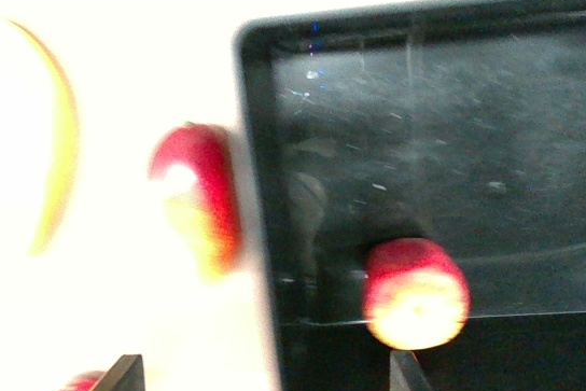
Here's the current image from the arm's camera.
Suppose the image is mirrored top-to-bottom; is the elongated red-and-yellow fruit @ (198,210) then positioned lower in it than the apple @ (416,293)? yes
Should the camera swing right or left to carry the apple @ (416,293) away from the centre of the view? left
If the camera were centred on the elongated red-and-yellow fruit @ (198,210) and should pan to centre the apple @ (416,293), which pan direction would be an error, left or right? left
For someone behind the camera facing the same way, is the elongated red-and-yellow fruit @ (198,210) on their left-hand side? yes
